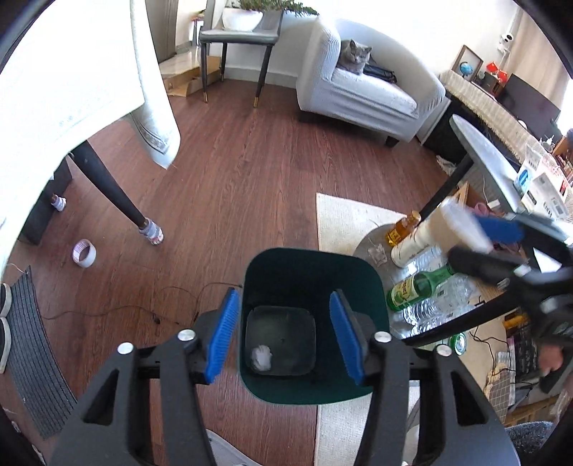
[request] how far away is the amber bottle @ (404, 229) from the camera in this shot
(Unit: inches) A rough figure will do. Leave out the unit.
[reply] 20
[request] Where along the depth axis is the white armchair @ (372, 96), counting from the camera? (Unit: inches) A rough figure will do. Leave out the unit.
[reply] 32
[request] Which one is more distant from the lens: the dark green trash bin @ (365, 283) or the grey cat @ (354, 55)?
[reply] grey cat
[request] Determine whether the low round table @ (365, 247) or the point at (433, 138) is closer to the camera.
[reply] low round table @ (365, 247)
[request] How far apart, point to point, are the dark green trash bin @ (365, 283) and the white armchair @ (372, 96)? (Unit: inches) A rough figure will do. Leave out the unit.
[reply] 36
